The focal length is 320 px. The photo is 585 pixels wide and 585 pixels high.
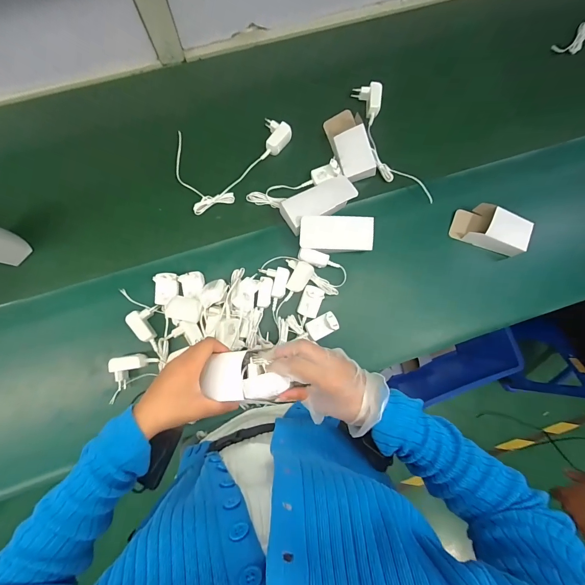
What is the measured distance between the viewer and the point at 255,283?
603mm

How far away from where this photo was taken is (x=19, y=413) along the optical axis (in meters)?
0.598

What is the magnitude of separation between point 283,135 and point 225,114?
0.635 feet

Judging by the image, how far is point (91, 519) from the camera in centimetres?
31.7

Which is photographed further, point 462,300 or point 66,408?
point 462,300

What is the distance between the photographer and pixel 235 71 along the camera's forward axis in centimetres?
72.2

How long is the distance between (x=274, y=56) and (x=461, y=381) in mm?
1275

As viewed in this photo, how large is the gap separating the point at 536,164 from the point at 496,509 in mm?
749

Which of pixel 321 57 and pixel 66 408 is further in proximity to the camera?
pixel 321 57

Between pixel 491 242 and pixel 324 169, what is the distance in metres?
0.375

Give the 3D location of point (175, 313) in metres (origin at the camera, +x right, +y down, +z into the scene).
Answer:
(-0.218, 0.039, 0.590)

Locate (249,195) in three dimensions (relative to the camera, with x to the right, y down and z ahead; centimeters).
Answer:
(-8.9, -19.9, 65.2)

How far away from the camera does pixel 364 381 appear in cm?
36.5

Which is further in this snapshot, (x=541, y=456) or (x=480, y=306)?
(x=541, y=456)

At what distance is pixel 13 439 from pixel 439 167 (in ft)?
3.933

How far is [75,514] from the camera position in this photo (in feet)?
1.017

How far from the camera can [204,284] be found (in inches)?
24.58

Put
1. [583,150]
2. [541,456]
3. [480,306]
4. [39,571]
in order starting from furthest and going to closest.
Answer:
1. [541,456]
2. [583,150]
3. [480,306]
4. [39,571]

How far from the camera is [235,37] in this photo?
69.7cm

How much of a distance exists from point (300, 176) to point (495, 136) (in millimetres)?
520

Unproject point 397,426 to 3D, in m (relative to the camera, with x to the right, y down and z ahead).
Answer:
(0.116, 0.147, 0.349)

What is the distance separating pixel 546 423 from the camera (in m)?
1.453

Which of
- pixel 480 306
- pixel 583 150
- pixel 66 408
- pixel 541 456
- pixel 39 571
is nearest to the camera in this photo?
pixel 39 571
